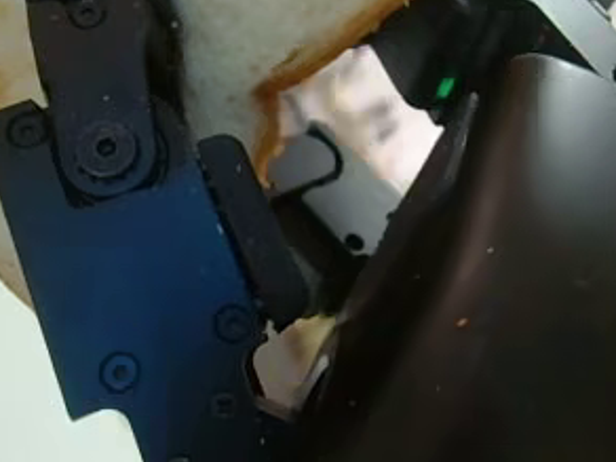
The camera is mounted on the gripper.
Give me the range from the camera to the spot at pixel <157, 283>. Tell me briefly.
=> It's 2.8in away.
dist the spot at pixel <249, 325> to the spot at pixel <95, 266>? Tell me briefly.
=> My estimate is 0.7in.
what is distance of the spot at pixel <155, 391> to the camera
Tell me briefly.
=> 2.7in, roughly.
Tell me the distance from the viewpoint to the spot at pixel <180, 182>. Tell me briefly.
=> Roughly 2.9in from the viewpoint.
